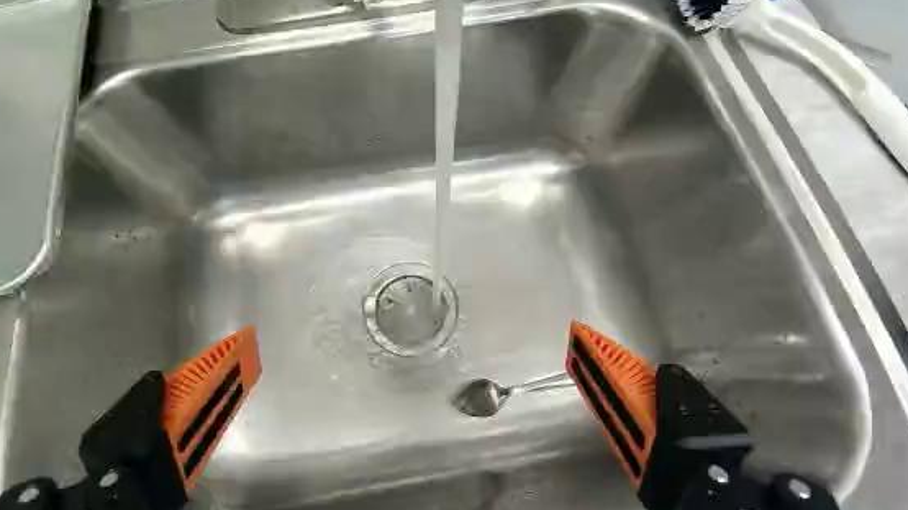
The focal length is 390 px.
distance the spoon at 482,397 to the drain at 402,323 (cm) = 12
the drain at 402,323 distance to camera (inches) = 18
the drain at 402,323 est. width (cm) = 11
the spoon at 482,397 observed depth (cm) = 44
